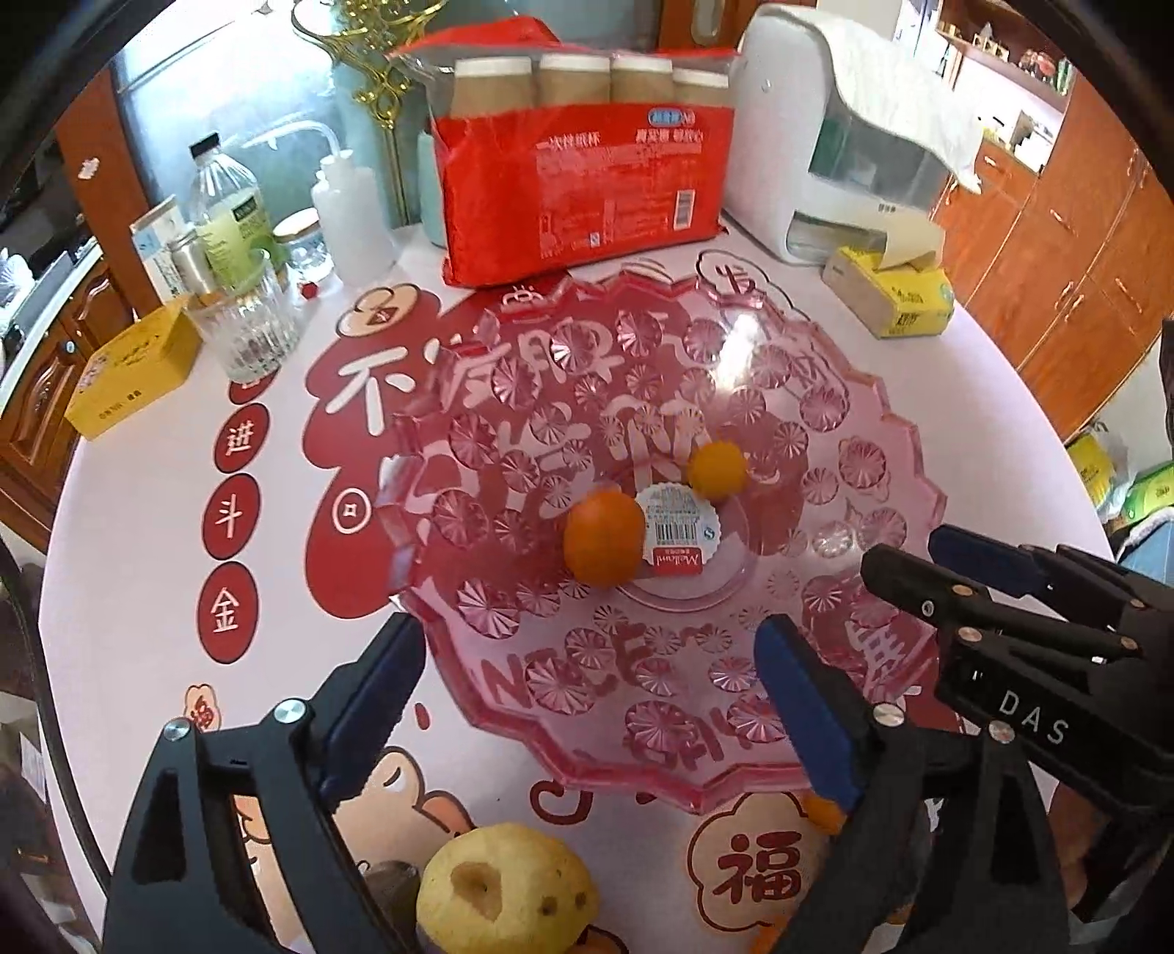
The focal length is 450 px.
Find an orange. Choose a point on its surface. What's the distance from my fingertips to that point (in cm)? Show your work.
Where the fingertips would meet: pixel (583, 615), depth ≈ 13.1 cm
Orange: pixel (605, 525), depth ≈ 20.1 cm
Forward = object depth − fingertip depth = 20.1 − 13.1 = 7.0 cm
Right of the fingertips ≈ 1.0 cm
Down from the fingertips ≈ -2.3 cm
Distance = √(forward² + right² + down²) = √(7.0² + 1.0² + (-2.3)²) = 7.4 cm
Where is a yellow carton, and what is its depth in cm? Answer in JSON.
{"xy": [899, 303], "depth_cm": 31.7}
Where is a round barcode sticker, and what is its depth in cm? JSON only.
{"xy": [682, 528], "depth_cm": 24.3}
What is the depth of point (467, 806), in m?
0.171
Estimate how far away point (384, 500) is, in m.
0.169
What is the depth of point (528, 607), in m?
0.193
